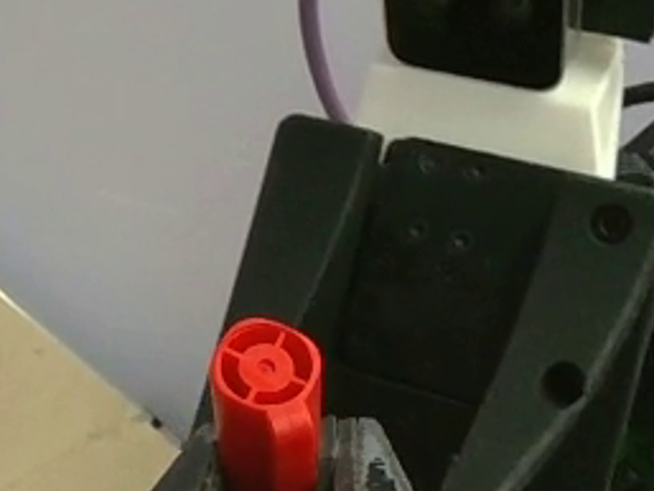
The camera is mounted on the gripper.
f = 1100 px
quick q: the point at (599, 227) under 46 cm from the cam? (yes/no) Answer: yes
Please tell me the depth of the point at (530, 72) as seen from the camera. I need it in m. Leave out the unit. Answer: 0.235
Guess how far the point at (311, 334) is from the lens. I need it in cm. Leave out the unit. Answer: 21.5
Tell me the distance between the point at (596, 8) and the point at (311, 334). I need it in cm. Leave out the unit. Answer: 9.1
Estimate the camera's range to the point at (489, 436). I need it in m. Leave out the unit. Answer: 0.190
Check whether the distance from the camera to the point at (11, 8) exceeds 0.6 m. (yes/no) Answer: yes
